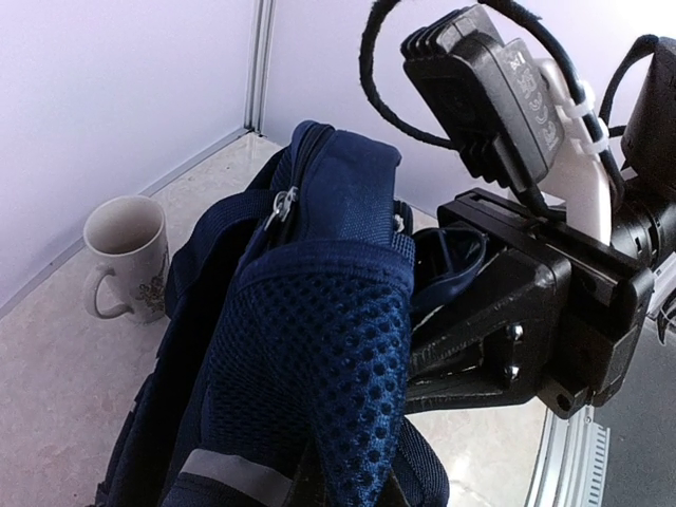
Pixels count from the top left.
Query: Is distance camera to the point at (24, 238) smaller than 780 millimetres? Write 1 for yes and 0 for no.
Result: 1
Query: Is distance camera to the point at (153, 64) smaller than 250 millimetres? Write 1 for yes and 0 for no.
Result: 0
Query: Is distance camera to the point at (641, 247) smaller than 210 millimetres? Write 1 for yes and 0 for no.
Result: 1
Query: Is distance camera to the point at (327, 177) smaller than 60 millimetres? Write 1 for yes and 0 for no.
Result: 0
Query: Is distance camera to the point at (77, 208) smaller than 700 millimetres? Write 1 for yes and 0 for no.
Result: 1
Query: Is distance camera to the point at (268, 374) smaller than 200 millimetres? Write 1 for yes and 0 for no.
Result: 1
